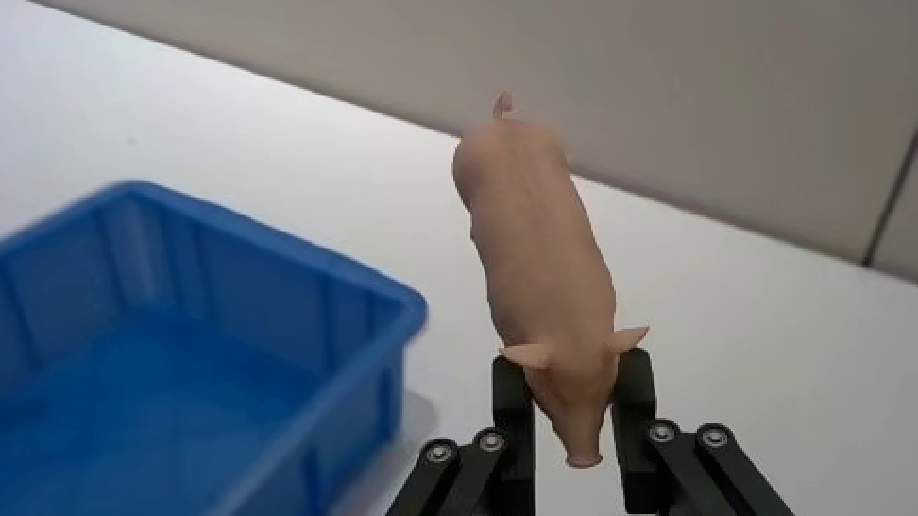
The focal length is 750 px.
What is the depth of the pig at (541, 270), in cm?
17.7
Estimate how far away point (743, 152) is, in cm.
50.2
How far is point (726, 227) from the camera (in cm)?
51.9
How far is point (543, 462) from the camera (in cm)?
33.9
